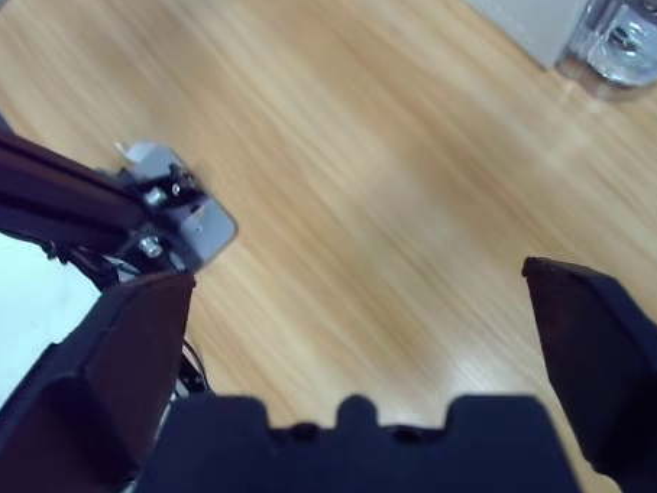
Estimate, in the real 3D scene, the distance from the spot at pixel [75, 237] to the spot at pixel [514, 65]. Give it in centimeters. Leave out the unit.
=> 35.6
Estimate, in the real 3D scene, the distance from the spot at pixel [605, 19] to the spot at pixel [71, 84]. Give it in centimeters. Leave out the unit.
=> 45.8
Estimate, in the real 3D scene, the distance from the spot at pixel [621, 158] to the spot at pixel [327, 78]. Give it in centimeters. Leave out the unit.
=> 24.6
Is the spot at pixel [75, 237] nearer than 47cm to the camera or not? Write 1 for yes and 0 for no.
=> 1
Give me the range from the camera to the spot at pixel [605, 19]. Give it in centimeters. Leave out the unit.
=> 27.6
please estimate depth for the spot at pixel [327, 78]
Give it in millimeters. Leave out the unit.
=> 390
